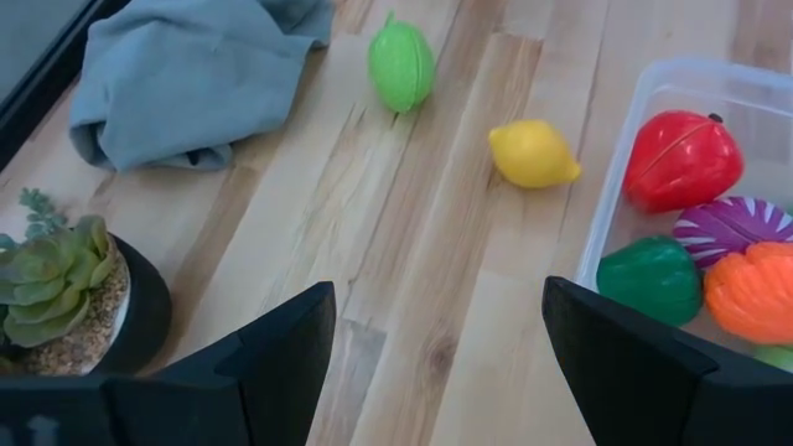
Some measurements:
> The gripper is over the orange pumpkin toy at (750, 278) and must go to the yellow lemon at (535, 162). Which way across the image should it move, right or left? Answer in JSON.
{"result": "left"}
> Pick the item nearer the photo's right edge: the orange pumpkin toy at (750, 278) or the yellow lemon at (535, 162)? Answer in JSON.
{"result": "the orange pumpkin toy"}
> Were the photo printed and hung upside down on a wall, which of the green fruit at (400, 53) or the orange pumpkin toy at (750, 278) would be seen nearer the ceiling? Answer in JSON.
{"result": "the orange pumpkin toy"}
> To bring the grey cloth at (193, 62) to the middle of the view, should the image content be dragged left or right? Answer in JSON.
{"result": "right"}
